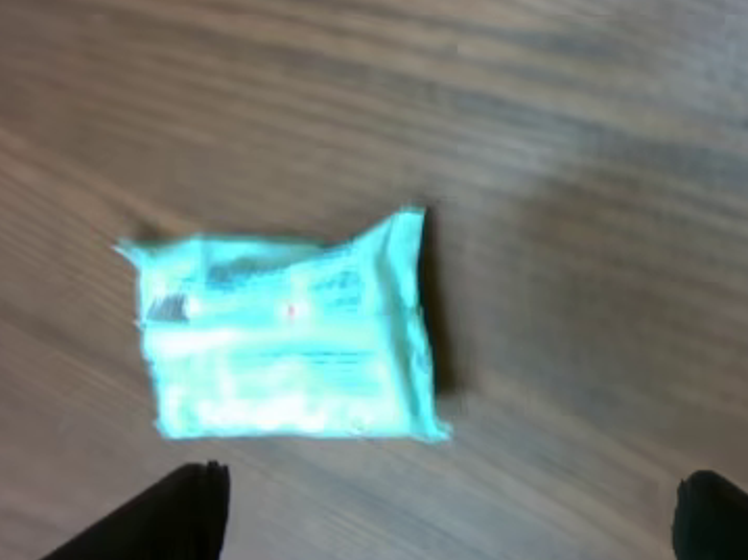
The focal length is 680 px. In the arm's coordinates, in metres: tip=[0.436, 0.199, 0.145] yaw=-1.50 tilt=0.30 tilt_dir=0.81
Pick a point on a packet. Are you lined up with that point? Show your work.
Packet: at (278, 318)
Spot straight below the gripper: (541, 265)
Gap right in the image ≈ -0.091 m
Gap up in the image ≈ -0.020 m
Image right, in the arm's axes = (cos(yaw), sin(yaw)) = (cos(-1.50), sin(-1.50)) = (0.071, -0.997)
Image up, in the arm's axes = (-sin(yaw), cos(yaw)) = (0.997, 0.071)
Move = gap right × image right + gap up × image up = -0.091 × (0.071, -0.997) + (-0.020) × (0.997, 0.071) = (-0.026, 0.089) m
Goal = tip + move = (0.436, 0.199) + (-0.026, 0.089) = (0.410, 0.288) m
Length of the move = √((-0.026)² + 0.089²) = 0.093 m
Lined up (within 0.02 m)? 0.093 ≥ 0.02, so no
